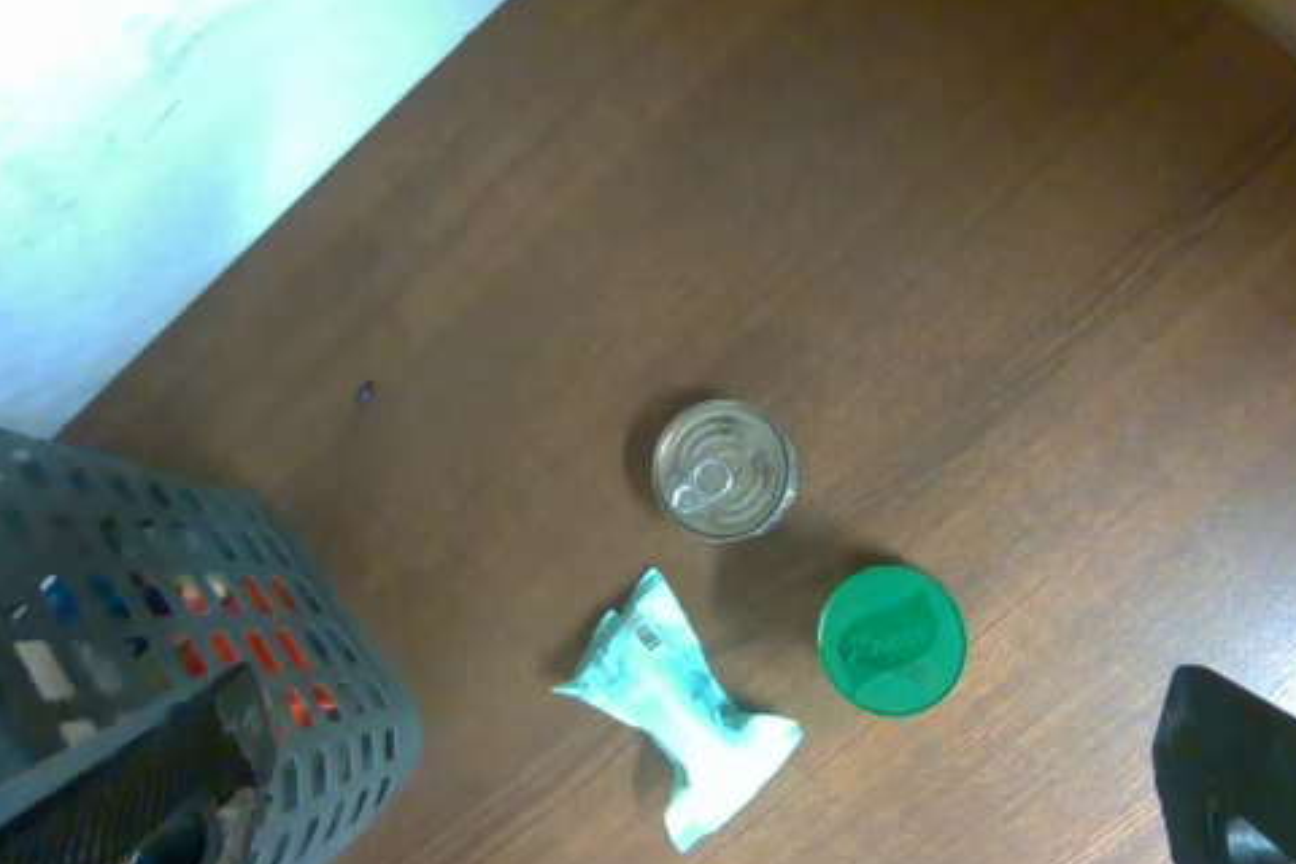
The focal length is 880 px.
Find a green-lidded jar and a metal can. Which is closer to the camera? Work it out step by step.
Green-lidded jar: at (892, 635), depth ≈ 38.8 cm
Metal can: at (724, 468), depth ≈ 47.1 cm
Comparison: 38.8 < 47.1
Answer: green-lidded jar
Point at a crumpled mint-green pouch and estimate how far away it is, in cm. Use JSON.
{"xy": [681, 711], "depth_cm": 43.9}
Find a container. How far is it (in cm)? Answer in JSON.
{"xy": [106, 579], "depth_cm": 35.6}
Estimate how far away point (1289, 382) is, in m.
0.45
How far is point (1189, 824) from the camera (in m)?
0.09
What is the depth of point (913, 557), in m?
0.47
